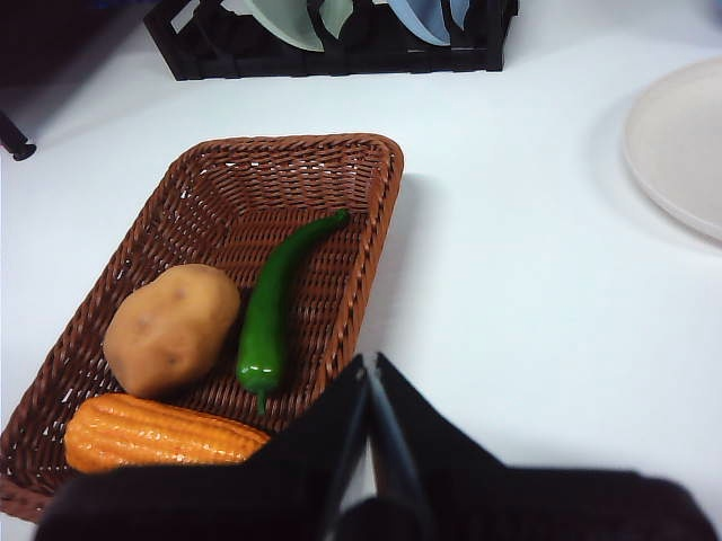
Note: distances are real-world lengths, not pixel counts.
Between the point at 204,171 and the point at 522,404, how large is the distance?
0.311 m

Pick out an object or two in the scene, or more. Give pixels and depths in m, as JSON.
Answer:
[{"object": "basket", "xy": [372, 241], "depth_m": 0.323}]

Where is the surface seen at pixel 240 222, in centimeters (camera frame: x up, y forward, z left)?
(4.0, 43.9, 11.2)

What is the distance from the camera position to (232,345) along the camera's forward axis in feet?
1.135

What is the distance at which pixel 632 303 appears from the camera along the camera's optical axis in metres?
0.326

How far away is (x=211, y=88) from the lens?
623 millimetres

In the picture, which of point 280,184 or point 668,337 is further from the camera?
point 280,184

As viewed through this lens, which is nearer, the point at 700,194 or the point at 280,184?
the point at 700,194

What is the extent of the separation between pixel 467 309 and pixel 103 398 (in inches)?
9.25

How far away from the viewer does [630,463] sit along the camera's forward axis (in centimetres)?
27.2

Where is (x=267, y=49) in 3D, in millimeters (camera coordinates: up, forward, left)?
(260, 603, 121)

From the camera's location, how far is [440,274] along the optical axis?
0.376 m

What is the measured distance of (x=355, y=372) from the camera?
11.4 cm

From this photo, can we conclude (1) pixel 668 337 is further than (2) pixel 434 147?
No

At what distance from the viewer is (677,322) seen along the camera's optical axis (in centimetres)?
31.2

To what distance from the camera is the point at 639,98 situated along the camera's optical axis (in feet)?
1.317

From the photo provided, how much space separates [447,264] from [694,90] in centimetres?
24.7

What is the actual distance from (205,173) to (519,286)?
27.1 cm
